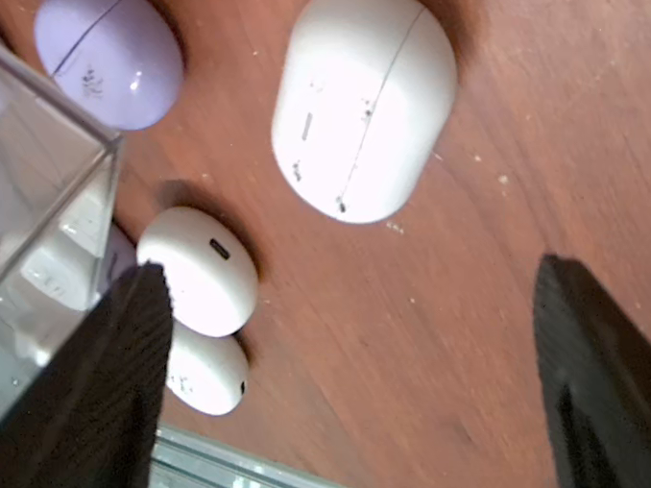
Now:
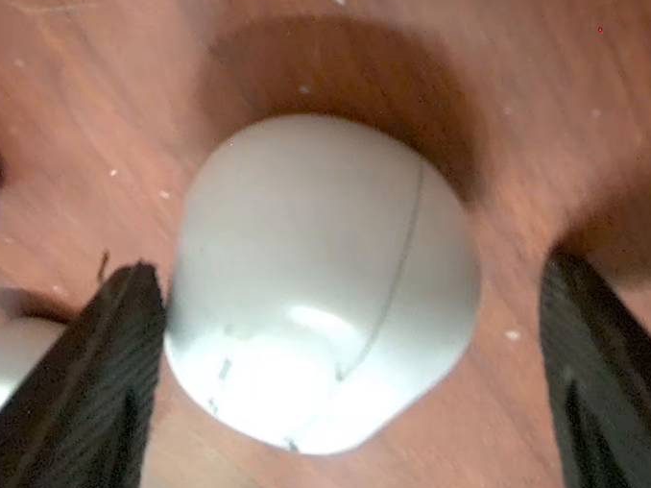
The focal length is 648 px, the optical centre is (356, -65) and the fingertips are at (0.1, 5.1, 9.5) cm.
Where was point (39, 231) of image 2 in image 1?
[202, 115]
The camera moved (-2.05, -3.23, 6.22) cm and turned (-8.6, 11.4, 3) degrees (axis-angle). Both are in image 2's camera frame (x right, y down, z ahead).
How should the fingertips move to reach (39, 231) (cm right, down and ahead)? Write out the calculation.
In image 1: (202, 115)
Lens distortion: small
Without the rotation = (202, 115) rotated by (8.6, -11.4, -3) degrees = (72, 33)
Parallax in y = 33 - 231 = -198 px
Pixels from centre = 33 - (-65) = 98 px
Depth = (focal length × move down - pixels from centre × move ahead) / parallax = (648 × (-3.23) - 98 × 6.22) / (-198) = (-2093.04 - 609.56) / (-198) = -2702.6 / (-198) = 13.6 cm
Right of the camera ≈ -6.6 cm
Down from the camera ≈ 5.8 cm
Offset = (right, down, depth) - fingertips = (-6.6, 5.8, 13.6) - (0.1, 5.1, 9.5) = (-6.7, 0.7, 4.1) cm
Would the fingertips close on that exact spot? no
